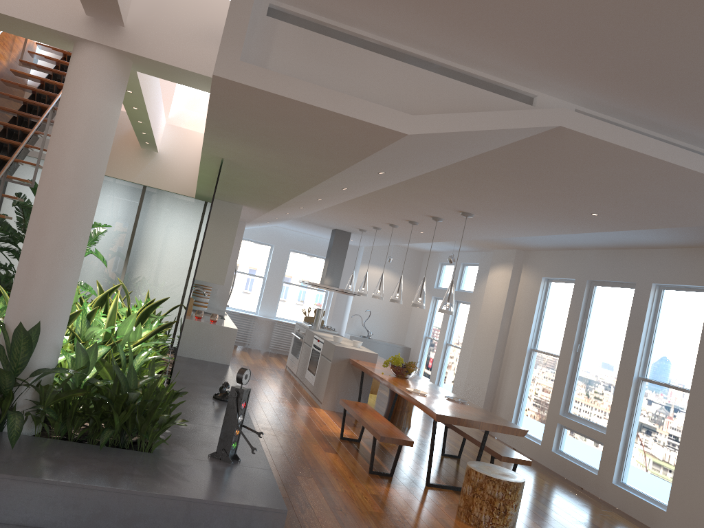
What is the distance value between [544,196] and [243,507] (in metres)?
2.95

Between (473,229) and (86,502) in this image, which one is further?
(473,229)

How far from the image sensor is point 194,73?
3.59 metres

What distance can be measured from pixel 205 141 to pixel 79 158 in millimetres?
803

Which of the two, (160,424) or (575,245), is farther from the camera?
(575,245)

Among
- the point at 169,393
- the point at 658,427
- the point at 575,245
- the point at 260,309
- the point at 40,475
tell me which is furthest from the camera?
the point at 260,309

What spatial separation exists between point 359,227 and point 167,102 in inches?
128

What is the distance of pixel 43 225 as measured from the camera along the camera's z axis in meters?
3.38

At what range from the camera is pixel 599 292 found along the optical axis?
288 inches

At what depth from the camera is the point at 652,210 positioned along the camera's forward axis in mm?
4156

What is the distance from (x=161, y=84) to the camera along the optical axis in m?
7.65

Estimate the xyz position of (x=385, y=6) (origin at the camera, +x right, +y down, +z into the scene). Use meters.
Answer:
(0.14, -1.07, 2.52)

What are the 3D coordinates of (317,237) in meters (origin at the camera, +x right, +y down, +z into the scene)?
(-0.71, -0.55, 12.76)

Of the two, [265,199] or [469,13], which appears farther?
[265,199]

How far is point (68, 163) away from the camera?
3405mm

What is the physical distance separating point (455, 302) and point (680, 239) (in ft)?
17.8

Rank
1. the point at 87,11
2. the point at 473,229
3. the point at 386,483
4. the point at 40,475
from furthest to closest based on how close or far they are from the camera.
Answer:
the point at 473,229
the point at 386,483
the point at 87,11
the point at 40,475

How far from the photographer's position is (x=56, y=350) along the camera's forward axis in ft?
11.5

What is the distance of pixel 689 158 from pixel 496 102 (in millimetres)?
1064

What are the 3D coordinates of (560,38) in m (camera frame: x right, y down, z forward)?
(0.84, -0.91, 2.46)

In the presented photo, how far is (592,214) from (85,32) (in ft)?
12.1

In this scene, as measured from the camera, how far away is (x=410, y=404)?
7883 millimetres

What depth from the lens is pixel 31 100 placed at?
5.98 metres
